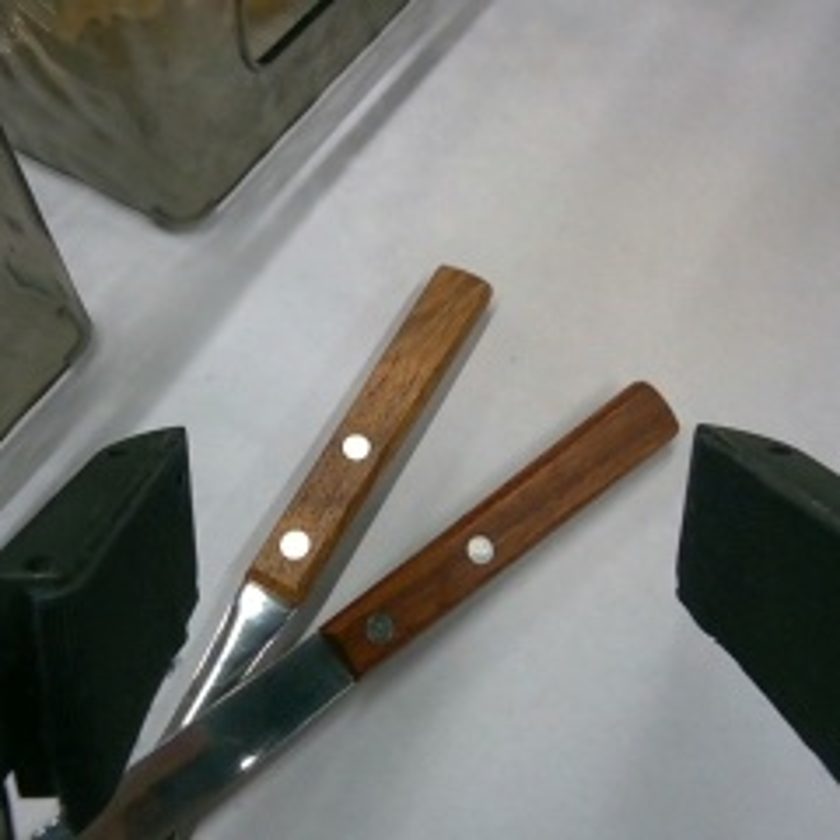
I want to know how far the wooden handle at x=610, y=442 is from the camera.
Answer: ~7.0 inches
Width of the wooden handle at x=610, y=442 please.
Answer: ~0.5 inches
